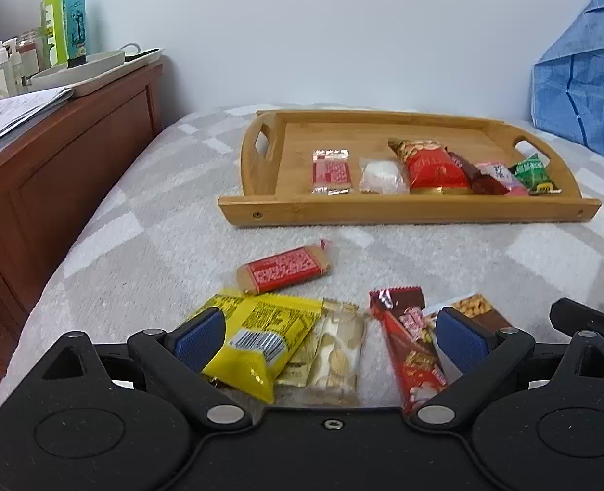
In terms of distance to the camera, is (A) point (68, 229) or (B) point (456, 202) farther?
(A) point (68, 229)

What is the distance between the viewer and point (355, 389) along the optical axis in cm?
18.9

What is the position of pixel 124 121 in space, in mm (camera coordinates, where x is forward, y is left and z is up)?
(486, 279, 185)

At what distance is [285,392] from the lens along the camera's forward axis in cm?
19.0

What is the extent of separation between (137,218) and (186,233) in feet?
0.237

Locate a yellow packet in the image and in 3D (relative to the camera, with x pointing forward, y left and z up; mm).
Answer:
(258, 344), at (188, 24, -53)

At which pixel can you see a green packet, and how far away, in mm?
(534, 171), 311 mm

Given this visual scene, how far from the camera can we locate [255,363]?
17.4cm

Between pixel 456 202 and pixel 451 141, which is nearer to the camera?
pixel 456 202

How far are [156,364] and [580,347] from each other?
0.110 metres

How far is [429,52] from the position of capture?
0.621 metres

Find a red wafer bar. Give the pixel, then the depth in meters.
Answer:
[284,269], 0.251 meters

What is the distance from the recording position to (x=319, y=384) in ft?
0.612

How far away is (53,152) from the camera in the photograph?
31.6 centimetres

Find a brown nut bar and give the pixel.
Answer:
(477, 310)

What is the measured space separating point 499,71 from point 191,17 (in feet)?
2.158

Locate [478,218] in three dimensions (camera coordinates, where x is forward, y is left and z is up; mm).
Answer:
(295, -158, 23)

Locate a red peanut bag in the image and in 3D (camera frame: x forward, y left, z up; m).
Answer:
[433,168], at (0.307, -0.119, 0.069)

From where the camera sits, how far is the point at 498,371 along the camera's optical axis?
0.071m

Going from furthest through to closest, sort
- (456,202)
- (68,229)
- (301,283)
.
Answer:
(68,229)
(456,202)
(301,283)

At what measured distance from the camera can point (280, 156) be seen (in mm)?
396

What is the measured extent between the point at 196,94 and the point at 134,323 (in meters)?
0.585

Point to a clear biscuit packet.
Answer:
(340, 361)
